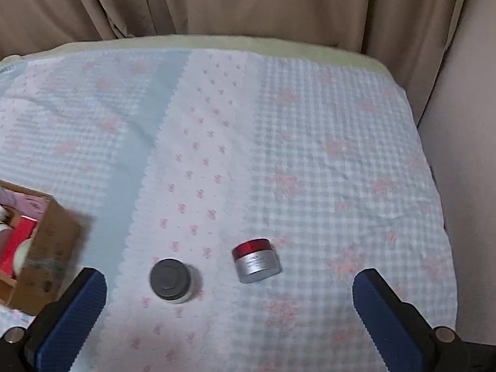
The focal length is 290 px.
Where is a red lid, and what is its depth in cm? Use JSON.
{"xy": [252, 246], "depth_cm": 34.7}
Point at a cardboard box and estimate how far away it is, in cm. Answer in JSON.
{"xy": [52, 263], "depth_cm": 35.1}
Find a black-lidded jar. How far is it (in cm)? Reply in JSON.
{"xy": [171, 280], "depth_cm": 33.2}
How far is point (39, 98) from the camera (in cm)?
61.9
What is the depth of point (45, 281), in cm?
33.7
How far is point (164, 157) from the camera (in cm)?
48.2
